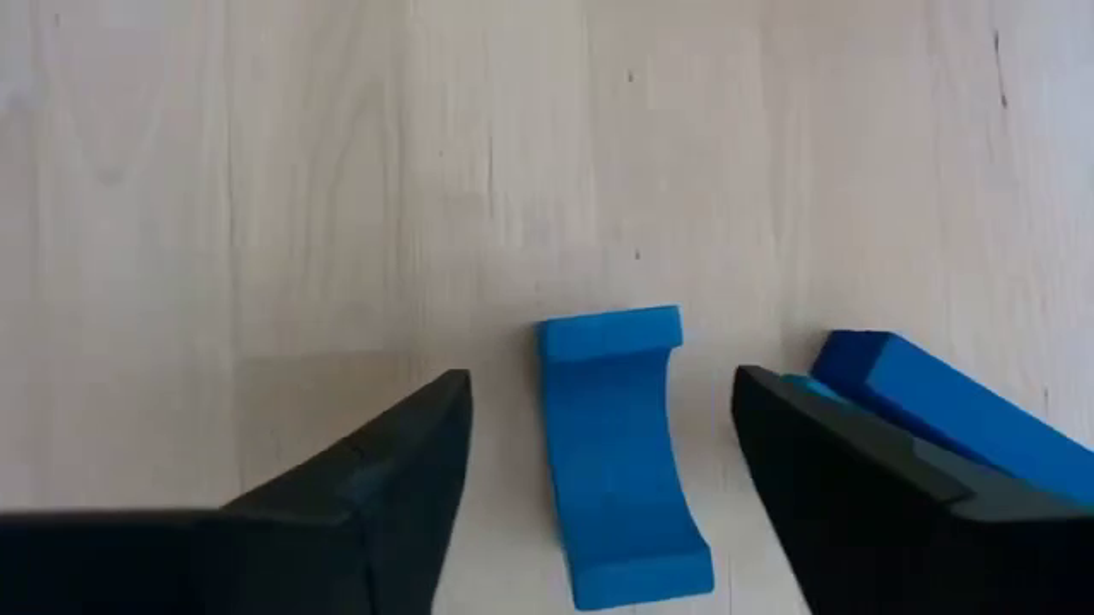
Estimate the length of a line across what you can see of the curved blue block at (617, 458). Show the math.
Actual span ≈ 3.0 cm
Edge pixels: (549, 467), (673, 451)
Span in pixels = √((673 - 549)² + (467 - 451)²) = 125 px
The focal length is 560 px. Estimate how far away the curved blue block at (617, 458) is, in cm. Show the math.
Distance from the camera = focal length · actual span / span in pixels = 560 · 3.0 / 125 = 13.4 cm
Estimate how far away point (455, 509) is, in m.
0.095
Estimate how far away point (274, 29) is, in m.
0.141
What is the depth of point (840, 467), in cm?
7.3
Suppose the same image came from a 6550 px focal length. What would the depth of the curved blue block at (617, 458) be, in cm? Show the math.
Distance from the camera = focal length · actual span / span in pixels = 6550 · 3.0 / 125 = 157.2 cm
